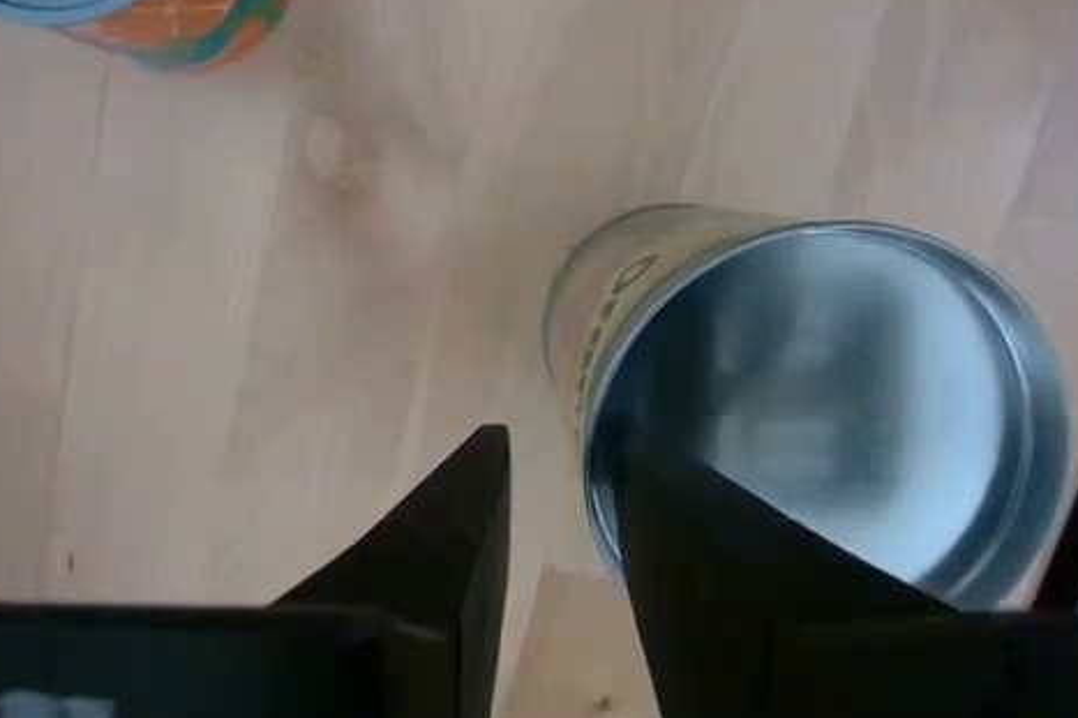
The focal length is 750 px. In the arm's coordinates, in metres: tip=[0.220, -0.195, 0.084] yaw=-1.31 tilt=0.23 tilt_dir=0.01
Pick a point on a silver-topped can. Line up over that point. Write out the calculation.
Silver-topped can: at (818, 356)
Where the gripper would land: (508, 349)
Error right in the image ≈ 0.037 m
Error up in the image ≈ 0.014 m
Image right, in the arm's axes = (cos(yaw), sin(yaw)) = (cos(-1.31), sin(-1.31)) = (0.258, -0.966)
Image up, in the arm's axes = (-sin(yaw), cos(yaw)) = (0.966, 0.258)
Move = error right × image right + error up × image up = 0.037 × (0.258, -0.966) + 0.014 × (0.966, 0.258) = (0.023, -0.032) m
New position = tip + move = (0.220, -0.195) + (0.023, -0.032) = (0.243, -0.227) m
Distance to move = √(0.023² + (-0.032)²) = 0.039 m
Lined up before the move (within 0.02 m)? 0.039 ≥ 0.02, so no
